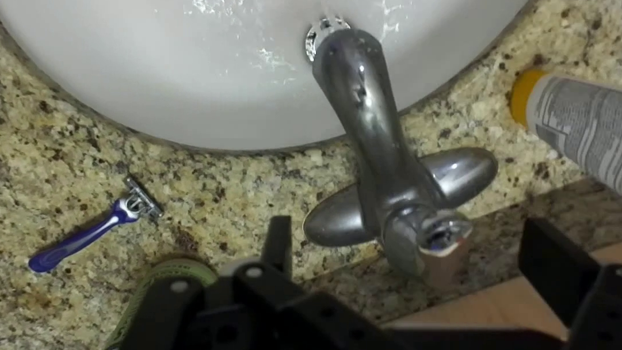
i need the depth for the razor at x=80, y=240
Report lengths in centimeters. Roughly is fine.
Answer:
approx. 32 centimeters
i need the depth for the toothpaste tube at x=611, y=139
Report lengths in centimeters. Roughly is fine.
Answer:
approx. 20 centimeters
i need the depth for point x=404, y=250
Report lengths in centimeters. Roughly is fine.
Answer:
approx. 25 centimeters
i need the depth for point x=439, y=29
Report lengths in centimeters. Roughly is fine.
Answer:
approx. 29 centimeters
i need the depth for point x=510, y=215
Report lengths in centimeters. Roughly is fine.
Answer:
approx. 32 centimeters
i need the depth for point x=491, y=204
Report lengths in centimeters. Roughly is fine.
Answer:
approx. 33 centimeters
